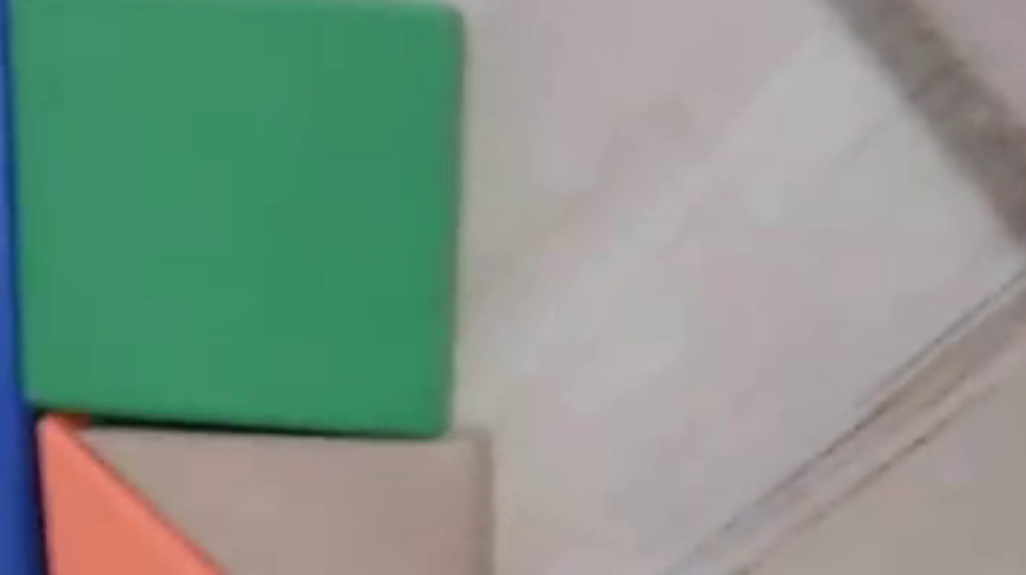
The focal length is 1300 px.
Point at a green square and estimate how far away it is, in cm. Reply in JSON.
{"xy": [238, 160], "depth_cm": 10.8}
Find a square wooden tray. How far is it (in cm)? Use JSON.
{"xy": [888, 365], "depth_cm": 11.5}
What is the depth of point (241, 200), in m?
0.109
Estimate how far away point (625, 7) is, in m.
0.111
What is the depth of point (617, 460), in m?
0.119
